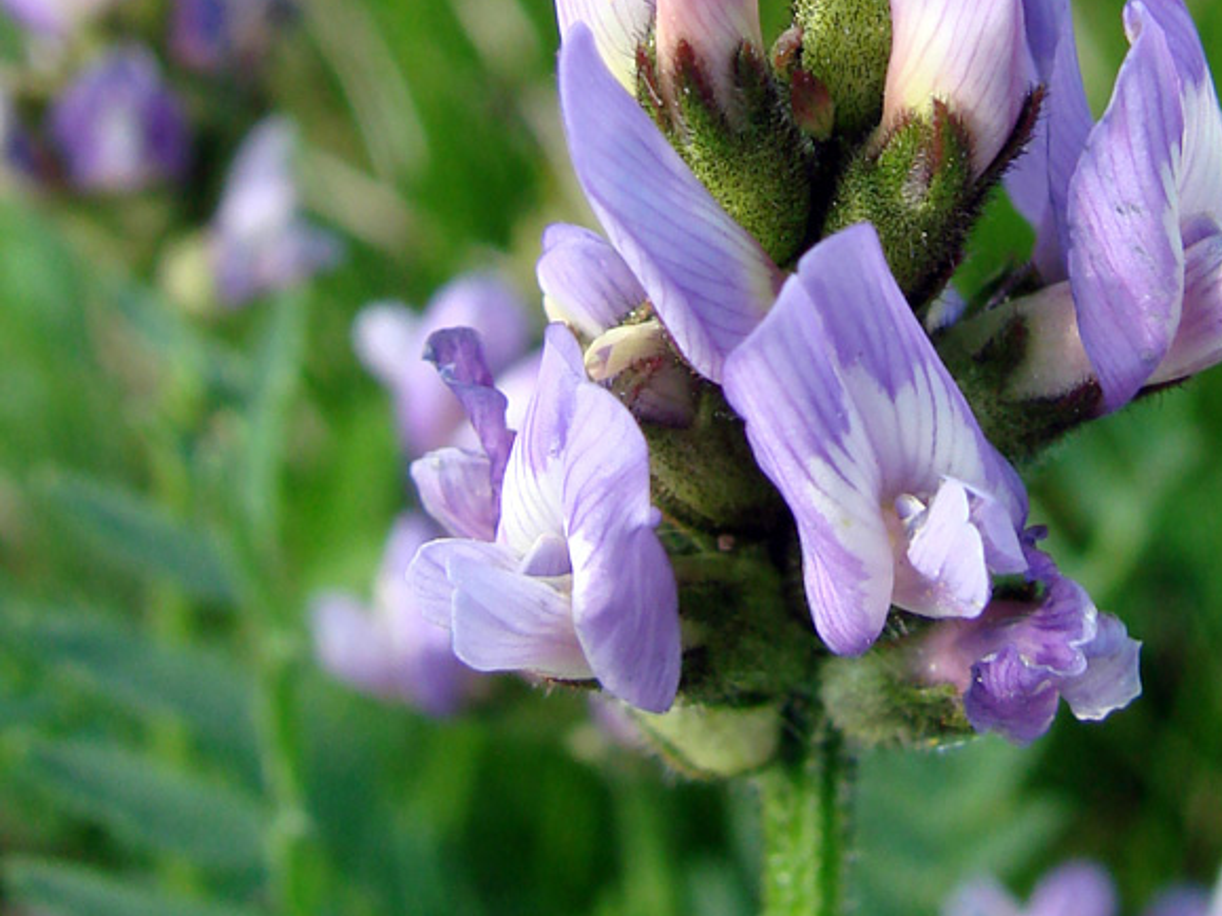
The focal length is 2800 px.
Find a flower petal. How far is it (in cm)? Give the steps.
Pixel: (661, 216)
Endpoints: (564, 43), (737, 342)
Size in the image = √((737 − 564)² + (342 − 43)²) = 345 px
Actual size ≈ 1.2 cm
Depth = focal length × actual size ÷ size in the image = 2800 × 1.2 ÷ 345 = 9.7 cm
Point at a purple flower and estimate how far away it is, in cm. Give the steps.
Pixel: (872, 448)
Endpoints: (805, 258), (936, 613)
Size in the image = √((936 − 805)² + (613 − 258)²) = 378 px
Actual size ≈ 1.3 cm
Depth = focal length × actual size ÷ size in the image = 2800 × 1.3 ÷ 378 = 9.6 cm
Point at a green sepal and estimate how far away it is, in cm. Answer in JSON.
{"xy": [914, 199], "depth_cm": 10.1}
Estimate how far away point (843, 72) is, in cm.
10.4
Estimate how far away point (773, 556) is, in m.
0.107
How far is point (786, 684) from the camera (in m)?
0.106
